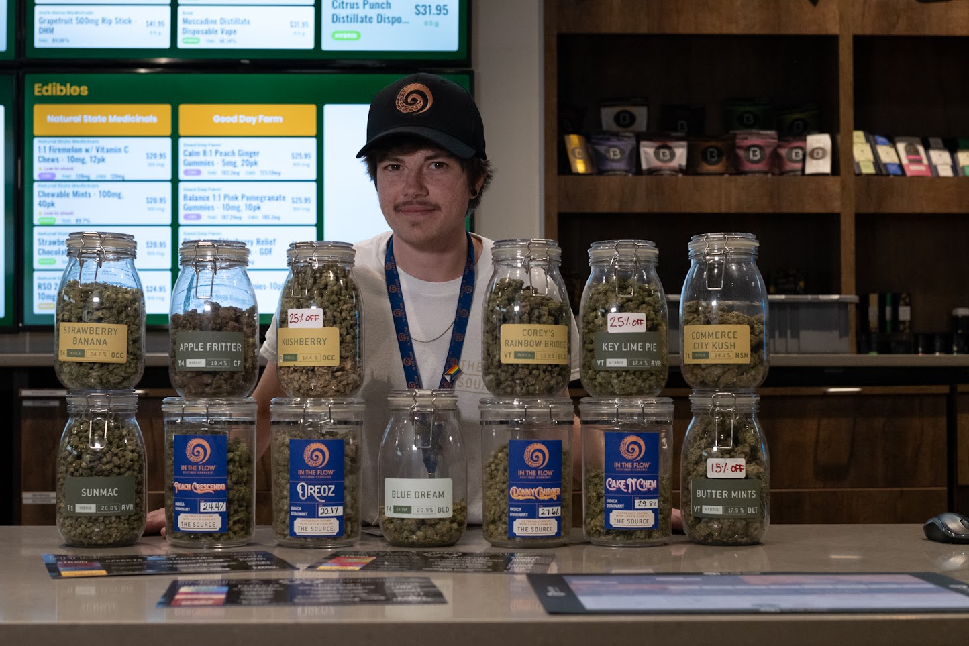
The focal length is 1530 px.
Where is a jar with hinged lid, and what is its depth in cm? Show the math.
Pixel: (99, 314)
Edges: (98, 390), (102, 233)
Size in the image = sqrt((102 - 98)^2 + (390 - 233)^2) = 157 px
True size: about 19.0 cm
Distance from the camera = focal length * true size / size in the image = 1530 * 19.0 / 157 = 185.2 cm
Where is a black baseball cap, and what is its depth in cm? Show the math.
Pixel: (427, 115)
Edges: (369, 106), (484, 125)
Size in the image = sqrt((484 - 369)^2 + (125 - 106)^2) = 117 px
True size: about 16.0 cm
Distance from the camera = focal length * true size / size in the image = 1530 * 16.0 / 117 = 209.2 cm
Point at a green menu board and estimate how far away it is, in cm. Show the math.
Pixel: (194, 170)
Edges: (27, 186), (468, 86)
Size in the image = sqrt((468 - 27)^2 + (186 - 86)^2) = 452 px
True size: about 103.9 cm
Distance from the camera = focal length * true size / size in the image = 1530 * 103.9 / 452 = 351.7 cm
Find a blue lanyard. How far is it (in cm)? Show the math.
Pixel: (405, 323)
Edges: (392, 236), (441, 388)
Size in the image = sqrt((441 - 392)^2 + (388 - 236)^2) = 160 px
True size: about 23.3 cm
Distance from the camera = focal length * true size / size in the image = 1530 * 23.3 / 160 = 222.8 cm
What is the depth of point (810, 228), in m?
3.93
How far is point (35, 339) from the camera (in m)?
3.59
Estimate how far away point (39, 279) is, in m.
3.52
